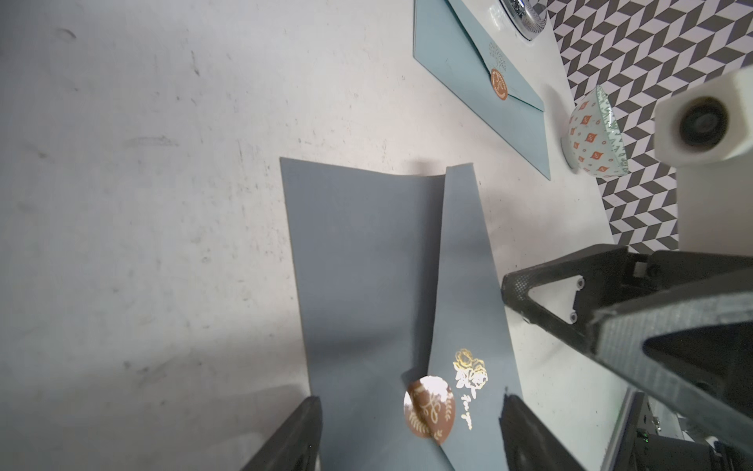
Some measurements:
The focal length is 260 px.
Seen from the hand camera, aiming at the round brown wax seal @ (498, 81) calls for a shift up.
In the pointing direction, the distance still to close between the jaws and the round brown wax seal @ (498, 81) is 254 mm.
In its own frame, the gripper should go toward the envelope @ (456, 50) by 50 mm to the right and 132 mm up.
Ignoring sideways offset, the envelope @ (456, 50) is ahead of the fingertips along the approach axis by 216 mm.
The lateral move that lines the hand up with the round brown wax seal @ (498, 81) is 102 mm to the right.
